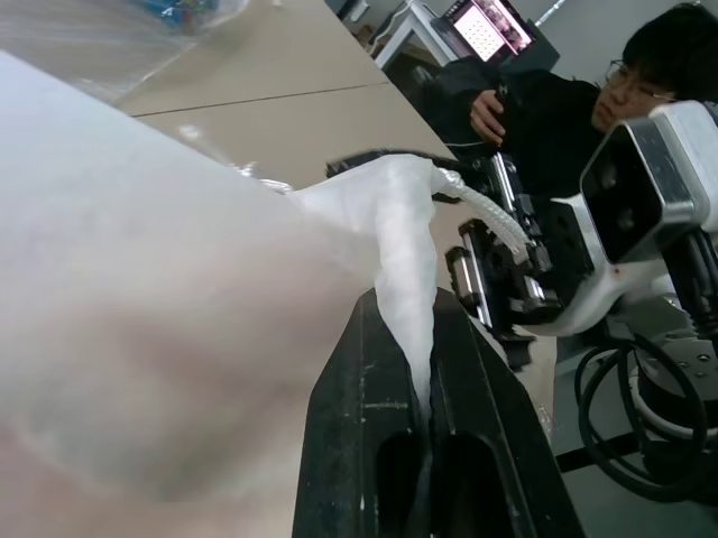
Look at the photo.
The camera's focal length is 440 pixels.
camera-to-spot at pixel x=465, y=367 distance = 0.065 m
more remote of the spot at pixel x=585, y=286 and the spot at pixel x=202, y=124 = The spot at pixel x=202, y=124
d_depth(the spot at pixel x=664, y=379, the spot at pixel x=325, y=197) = 0.159 m
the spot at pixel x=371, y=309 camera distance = 0.074 m
